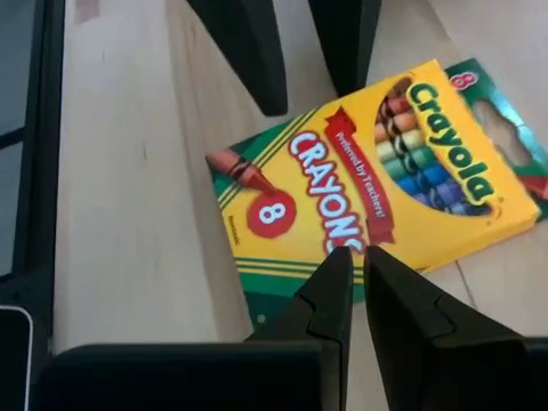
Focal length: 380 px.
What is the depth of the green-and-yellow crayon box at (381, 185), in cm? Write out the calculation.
True size ≈ 9.5 cm
Opposite edges: (231, 247), (490, 141)
Size in pixels = sqrt((490 - 231)^2 + (247 - 141)^2) = 280 px
Distance = focal length * true size / size in pixels = 380 * 9.5 / 280 = 12.9 cm
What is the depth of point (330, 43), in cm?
15.0
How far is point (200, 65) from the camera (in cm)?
17.8
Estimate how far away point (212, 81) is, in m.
0.173
